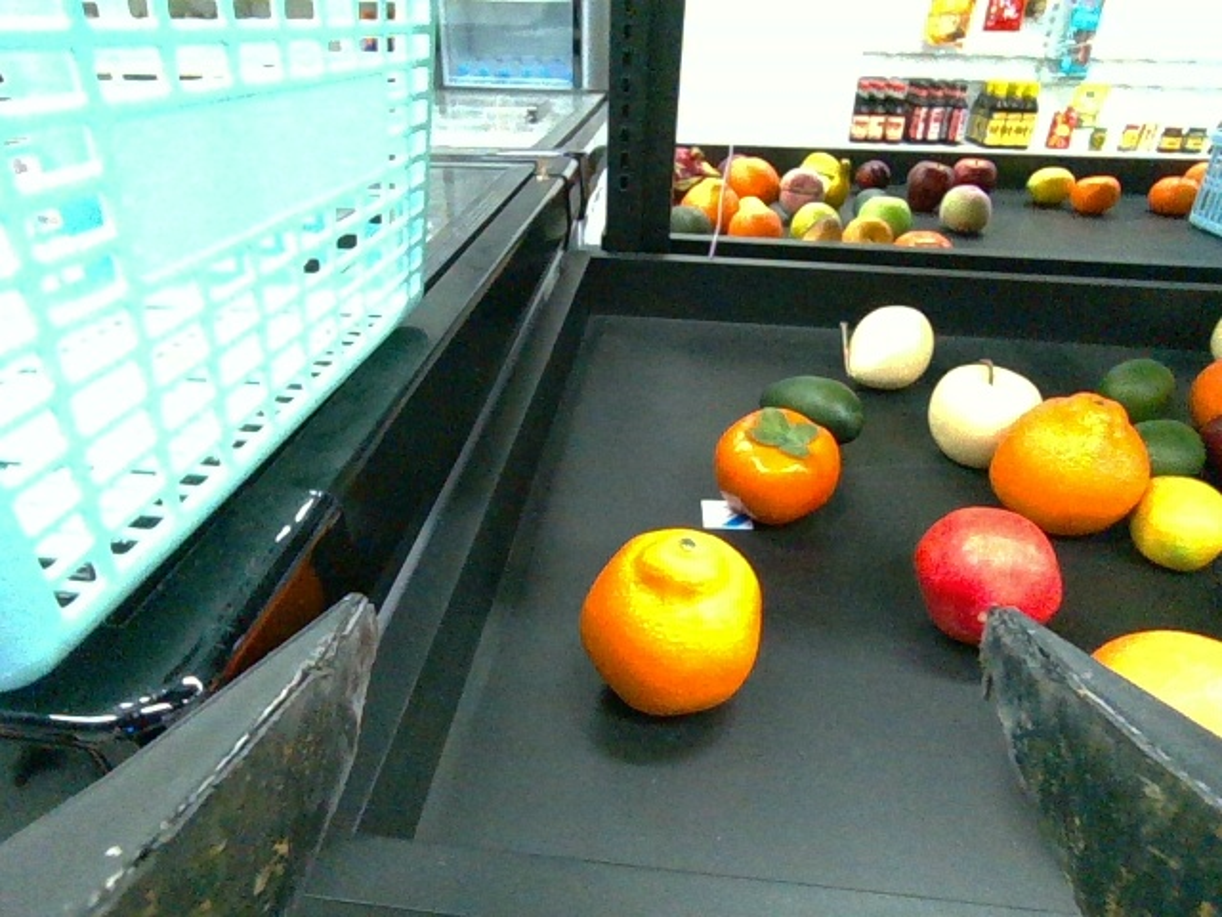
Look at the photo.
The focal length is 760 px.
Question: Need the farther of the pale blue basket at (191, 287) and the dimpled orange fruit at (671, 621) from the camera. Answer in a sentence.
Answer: As for the pale blue basket at (191, 287) and the dimpled orange fruit at (671, 621), the farther away is the dimpled orange fruit.

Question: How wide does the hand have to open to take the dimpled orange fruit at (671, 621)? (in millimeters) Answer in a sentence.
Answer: The estimated width of the dimpled orange fruit at (671, 621) is 95 mm.

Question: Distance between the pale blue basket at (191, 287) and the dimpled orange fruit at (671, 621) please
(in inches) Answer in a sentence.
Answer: The pale blue basket at (191, 287) and the dimpled orange fruit at (671, 621) are 10.1 in apart.

